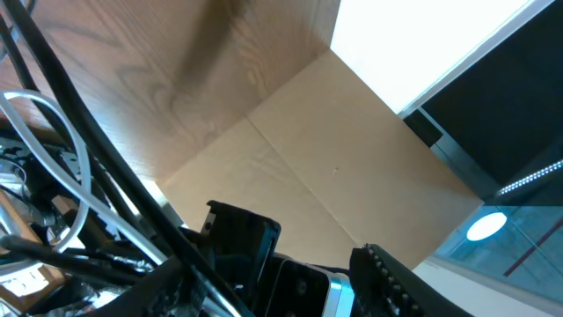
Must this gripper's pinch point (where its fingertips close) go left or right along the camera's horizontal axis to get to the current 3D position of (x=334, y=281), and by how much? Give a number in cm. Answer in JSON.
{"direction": "right", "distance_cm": 2.8}

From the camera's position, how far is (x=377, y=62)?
0.903m

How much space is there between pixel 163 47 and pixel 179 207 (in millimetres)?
654

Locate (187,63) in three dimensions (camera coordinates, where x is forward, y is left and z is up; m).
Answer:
(0.586, 0.197, 0.195)

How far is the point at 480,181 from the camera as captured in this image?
3.162 feet

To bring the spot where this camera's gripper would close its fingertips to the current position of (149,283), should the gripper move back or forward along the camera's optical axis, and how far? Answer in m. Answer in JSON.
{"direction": "back", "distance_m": 0.029}

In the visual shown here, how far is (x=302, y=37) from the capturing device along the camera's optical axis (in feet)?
2.781

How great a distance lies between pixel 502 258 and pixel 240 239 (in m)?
3.614

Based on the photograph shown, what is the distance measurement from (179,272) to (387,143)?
1.012 m

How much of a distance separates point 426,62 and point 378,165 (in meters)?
0.381

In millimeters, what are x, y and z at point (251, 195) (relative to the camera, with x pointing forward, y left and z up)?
(1016, 114, -131)

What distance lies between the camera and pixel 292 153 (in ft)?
3.386

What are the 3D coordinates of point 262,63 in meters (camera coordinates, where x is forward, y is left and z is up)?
(0.811, 0.059, 0.270)

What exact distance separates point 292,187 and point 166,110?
0.507 m

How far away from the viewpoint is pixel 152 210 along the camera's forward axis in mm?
80

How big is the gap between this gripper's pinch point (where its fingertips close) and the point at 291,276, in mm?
82

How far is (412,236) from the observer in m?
0.949

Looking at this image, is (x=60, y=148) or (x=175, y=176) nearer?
(x=60, y=148)

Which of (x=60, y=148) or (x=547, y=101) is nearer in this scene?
(x=60, y=148)

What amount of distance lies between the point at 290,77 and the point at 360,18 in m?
0.322

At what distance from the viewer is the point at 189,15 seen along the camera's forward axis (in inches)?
19.11

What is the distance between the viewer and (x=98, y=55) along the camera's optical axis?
0.428 metres

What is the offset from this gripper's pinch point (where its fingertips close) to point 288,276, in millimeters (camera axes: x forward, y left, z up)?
(75, -4, -36)

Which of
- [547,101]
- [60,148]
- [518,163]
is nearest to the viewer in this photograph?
[60,148]

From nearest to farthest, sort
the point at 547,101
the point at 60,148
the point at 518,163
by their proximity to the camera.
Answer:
the point at 60,148
the point at 547,101
the point at 518,163

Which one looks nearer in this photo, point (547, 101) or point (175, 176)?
point (547, 101)

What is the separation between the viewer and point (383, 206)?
97.3 cm
